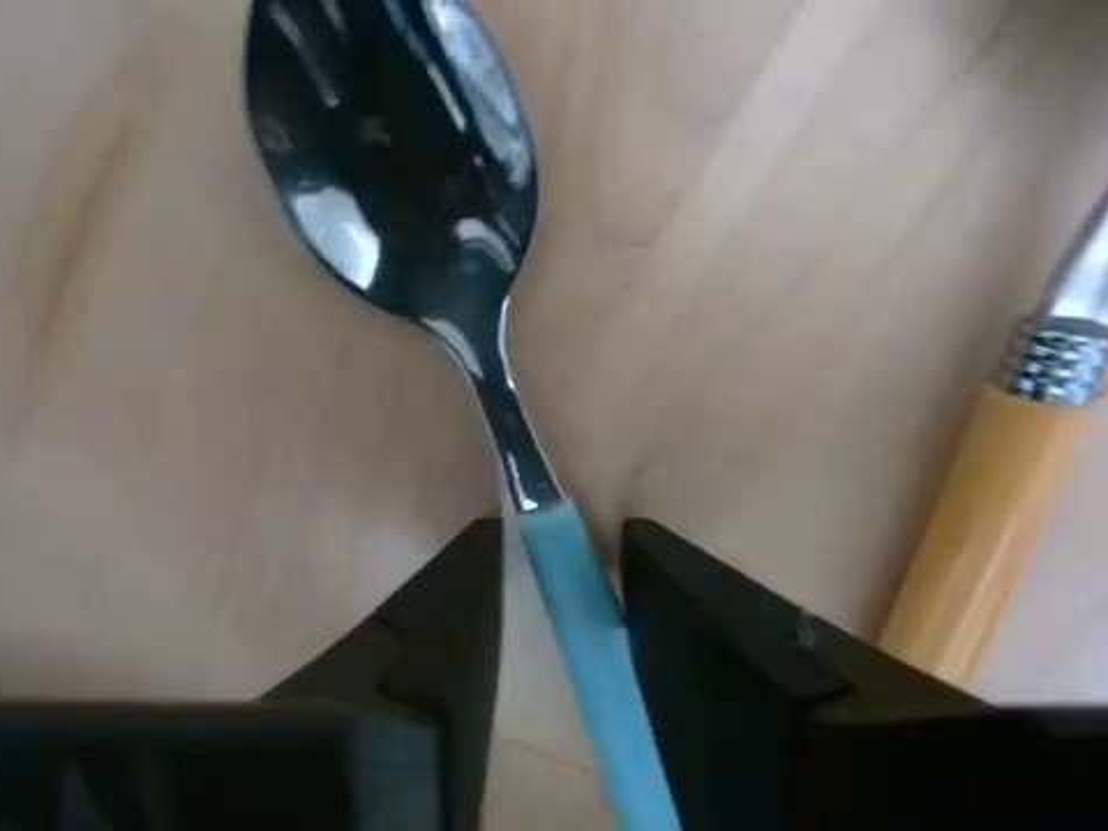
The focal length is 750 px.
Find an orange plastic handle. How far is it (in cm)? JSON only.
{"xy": [982, 534], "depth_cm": 9.9}
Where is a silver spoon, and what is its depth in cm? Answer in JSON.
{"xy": [382, 100], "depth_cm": 8.1}
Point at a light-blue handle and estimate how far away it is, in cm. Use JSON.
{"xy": [582, 603], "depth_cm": 10.4}
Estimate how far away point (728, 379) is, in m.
0.097
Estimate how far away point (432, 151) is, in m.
0.082
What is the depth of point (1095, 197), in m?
0.088
